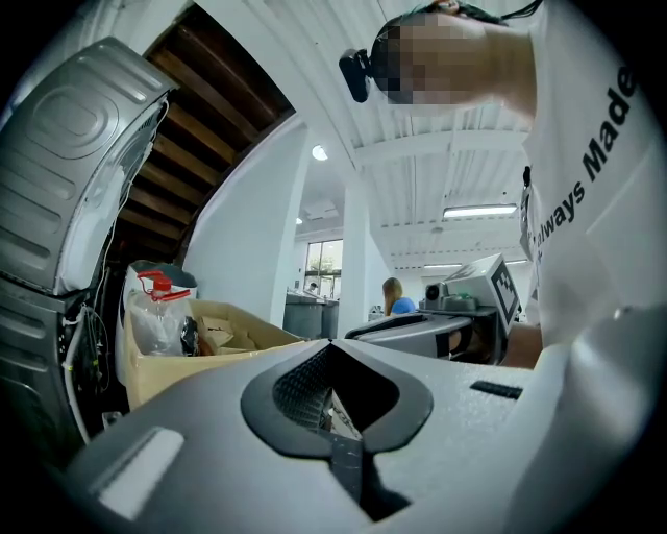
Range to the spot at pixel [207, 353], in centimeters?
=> Approximately 51.7 centimeters.
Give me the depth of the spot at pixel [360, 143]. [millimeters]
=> Somewhere near 1452 millimeters.
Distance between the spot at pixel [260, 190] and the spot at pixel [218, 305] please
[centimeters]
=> The distance is about 86.8 centimeters.
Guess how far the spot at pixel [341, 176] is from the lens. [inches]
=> About 64.3 inches.
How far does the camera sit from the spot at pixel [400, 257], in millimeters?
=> I'd estimate 4723 millimeters.
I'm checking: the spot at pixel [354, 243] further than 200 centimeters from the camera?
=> No.
